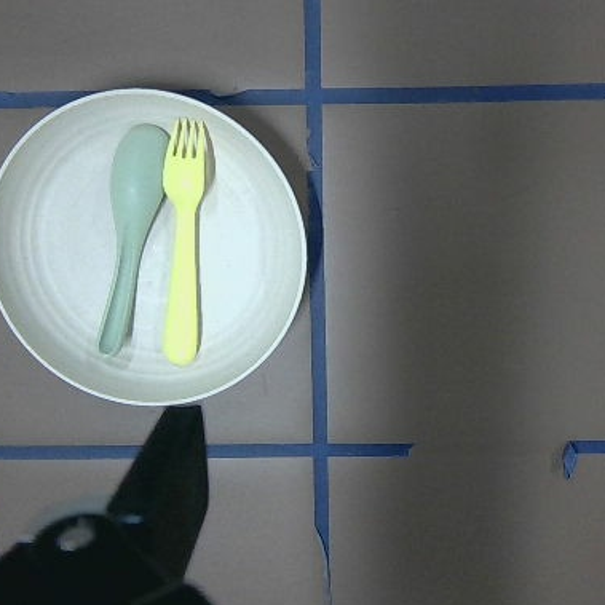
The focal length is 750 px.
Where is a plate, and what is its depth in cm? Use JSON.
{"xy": [40, 260], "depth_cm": 48.6}
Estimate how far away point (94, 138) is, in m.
0.471
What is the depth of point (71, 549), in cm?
9.6
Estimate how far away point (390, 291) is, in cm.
49.2
